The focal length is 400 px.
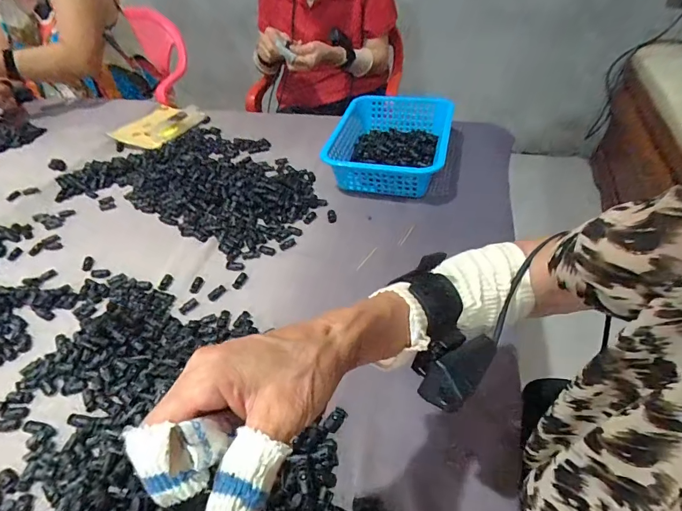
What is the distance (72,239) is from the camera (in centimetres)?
72.3

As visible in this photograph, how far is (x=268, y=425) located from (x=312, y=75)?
1082mm

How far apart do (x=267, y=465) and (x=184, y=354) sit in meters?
0.362

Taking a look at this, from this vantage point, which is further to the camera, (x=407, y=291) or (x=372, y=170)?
(x=372, y=170)

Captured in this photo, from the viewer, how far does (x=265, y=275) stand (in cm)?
65.0

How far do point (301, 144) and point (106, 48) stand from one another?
62.4 cm

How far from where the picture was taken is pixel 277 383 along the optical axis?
0.617ft

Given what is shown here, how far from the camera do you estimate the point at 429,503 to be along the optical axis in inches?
15.18

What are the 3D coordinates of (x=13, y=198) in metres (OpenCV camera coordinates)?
(-0.648, -0.112, 0.800)

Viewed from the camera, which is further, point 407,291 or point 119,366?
point 119,366

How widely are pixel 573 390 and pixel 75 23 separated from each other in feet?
4.389

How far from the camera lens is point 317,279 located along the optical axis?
2.190ft

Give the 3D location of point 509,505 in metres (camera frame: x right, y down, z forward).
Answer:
(0.157, 0.233, 0.376)

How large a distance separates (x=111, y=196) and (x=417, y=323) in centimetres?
76.2

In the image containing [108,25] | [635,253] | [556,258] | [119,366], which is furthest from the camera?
[108,25]

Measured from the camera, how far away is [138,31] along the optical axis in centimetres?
147.1

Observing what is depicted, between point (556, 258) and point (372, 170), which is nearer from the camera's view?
point (556, 258)

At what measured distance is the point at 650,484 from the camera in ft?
0.838

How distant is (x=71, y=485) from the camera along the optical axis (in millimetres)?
414

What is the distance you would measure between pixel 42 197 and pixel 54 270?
247 mm

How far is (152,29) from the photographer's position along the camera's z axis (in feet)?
4.726

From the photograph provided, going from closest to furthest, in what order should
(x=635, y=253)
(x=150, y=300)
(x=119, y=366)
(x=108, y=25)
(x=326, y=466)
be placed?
(x=635, y=253)
(x=326, y=466)
(x=119, y=366)
(x=150, y=300)
(x=108, y=25)

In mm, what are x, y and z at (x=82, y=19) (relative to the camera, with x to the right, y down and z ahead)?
(-665, -610, 1041)
